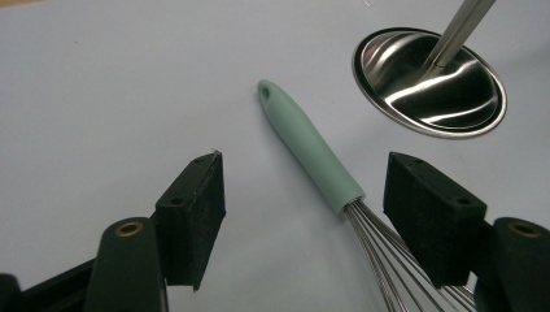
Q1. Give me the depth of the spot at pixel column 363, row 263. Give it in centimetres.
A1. The depth is 17.5cm.

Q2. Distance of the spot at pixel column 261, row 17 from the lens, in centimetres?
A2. The spot at pixel column 261, row 17 sits about 30.1cm away.

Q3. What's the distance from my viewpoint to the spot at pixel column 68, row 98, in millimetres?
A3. Its depth is about 225mm.

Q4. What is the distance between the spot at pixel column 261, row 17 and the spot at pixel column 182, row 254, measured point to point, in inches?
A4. Looks like 11.3in.

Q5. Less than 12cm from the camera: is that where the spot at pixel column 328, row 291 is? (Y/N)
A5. N.

